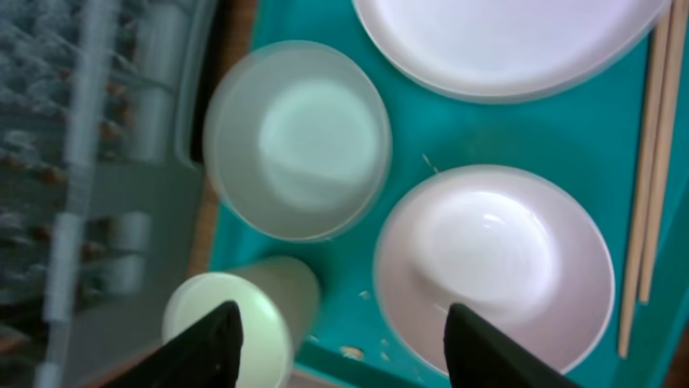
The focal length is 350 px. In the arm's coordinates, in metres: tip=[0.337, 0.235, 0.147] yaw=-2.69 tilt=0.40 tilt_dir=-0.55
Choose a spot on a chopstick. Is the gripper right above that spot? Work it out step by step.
Chopstick: at (659, 43)
Where the gripper would land: (387, 231)
Offset right in the image ~ 0.147 m
Offset up in the image ~ 0.109 m
Image right, in the arm's axes = (cos(yaw), sin(yaw)) = (cos(-2.69), sin(-2.69)) = (-0.900, -0.436)
Image up, in the arm's axes = (-sin(yaw), cos(yaw)) = (0.436, -0.900)
Move = offset right * image right + offset up * image up = 0.147 * (-0.900, -0.436) + 0.109 * (0.436, -0.900) = (-0.085, -0.162) m
New position = tip + move = (0.337, 0.235) + (-0.085, -0.162) = (0.252, 0.073) m
Length of the move = sqrt((-0.085)**2 + (-0.162)**2) = 0.183 m
Lined up (within 0.02 m)? 0.183 >= 0.02, so no
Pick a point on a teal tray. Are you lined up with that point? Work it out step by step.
Teal tray: at (563, 136)
Where the gripper would land: (387, 231)
Offset right in the image ~ 0.104 m
Offset up in the image ~ 0.059 m
Image right, in the arm's axes = (cos(yaw), sin(yaw)) = (cos(-2.69), sin(-2.69)) = (-0.900, -0.436)
Image up, in the arm's axes = (-sin(yaw), cos(yaw)) = (0.436, -0.900)
Move = offset right * image right + offset up * image up = 0.104 * (-0.900, -0.436) + 0.059 * (0.436, -0.900) = (-0.068, -0.098) m
New position = tip + move = (0.337, 0.235) + (-0.068, -0.098) = (0.269, 0.137) m
Length of the move = sqrt((-0.068)**2 + (-0.098)**2) = 0.119 m
Lined up (within 0.02 m)? 0.119 >= 0.02, so no
